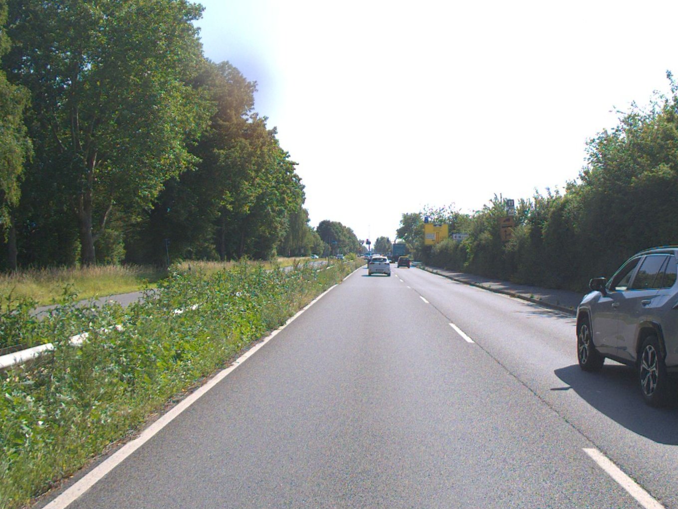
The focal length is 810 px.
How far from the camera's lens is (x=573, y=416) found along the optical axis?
7.63m

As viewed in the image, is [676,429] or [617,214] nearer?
[676,429]

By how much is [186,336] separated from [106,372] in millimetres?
2287

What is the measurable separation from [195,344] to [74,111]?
137 ft

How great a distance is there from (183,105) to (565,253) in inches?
960

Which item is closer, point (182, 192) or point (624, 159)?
point (624, 159)

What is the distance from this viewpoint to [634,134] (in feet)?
91.3

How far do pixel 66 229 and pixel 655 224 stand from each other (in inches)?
2063

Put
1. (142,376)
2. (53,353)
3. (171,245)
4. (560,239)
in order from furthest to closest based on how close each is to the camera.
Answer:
(171,245) > (560,239) > (142,376) > (53,353)

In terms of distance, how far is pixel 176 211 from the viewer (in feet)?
182

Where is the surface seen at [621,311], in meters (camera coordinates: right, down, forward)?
(3.44, 0.66, 9.62)

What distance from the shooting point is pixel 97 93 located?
51.4 meters

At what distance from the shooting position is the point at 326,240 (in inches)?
2140

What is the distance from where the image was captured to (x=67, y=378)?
6.47 metres

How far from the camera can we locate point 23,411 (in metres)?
5.64

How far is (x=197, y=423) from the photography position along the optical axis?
736 centimetres

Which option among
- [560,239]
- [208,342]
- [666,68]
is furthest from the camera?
[560,239]

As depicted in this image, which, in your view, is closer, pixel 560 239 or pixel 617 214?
pixel 617 214

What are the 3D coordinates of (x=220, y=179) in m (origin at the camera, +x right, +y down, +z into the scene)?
(-8.13, -4.92, 56.24)

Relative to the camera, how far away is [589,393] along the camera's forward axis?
9052mm

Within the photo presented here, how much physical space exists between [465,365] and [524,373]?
3.25 feet

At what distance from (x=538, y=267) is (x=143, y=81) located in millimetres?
22463

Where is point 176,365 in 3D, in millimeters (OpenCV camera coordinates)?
(-1796, 1169, 9070)
